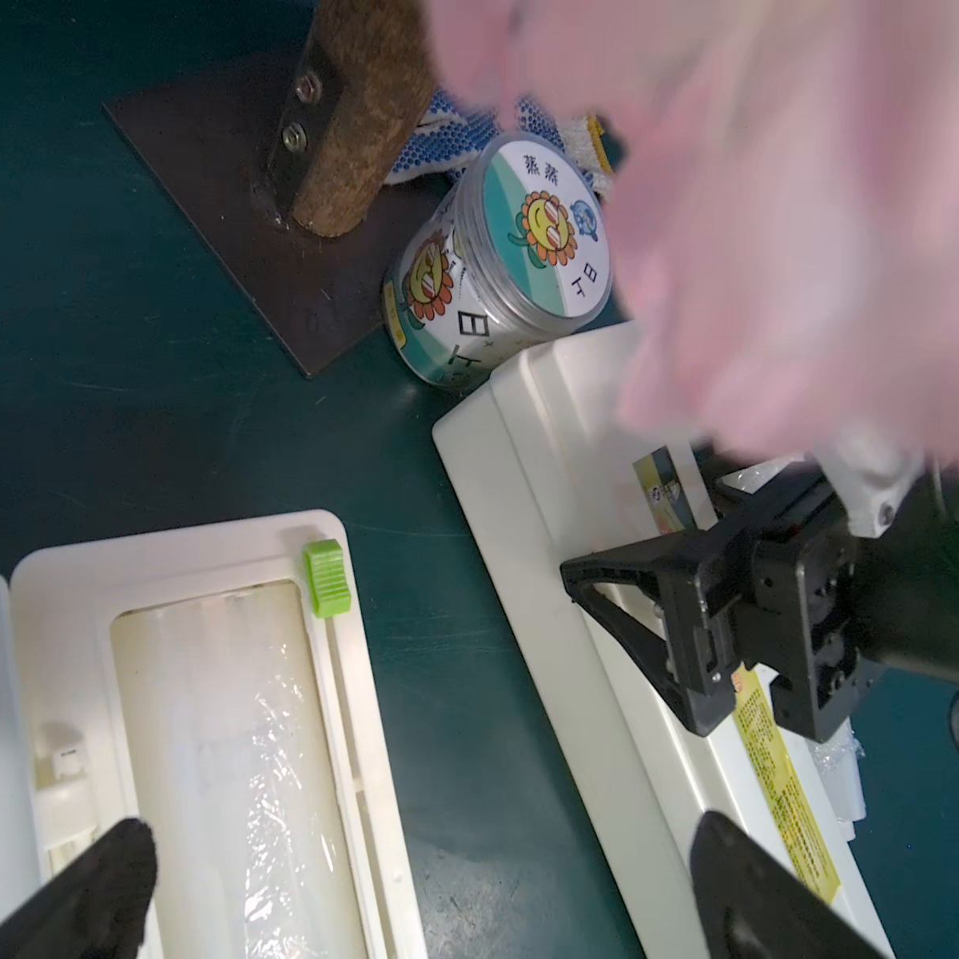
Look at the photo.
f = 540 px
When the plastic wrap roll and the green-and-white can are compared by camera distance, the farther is the green-and-white can.
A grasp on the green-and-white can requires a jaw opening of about 3.1in.
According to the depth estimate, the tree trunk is 8.2in from the camera.
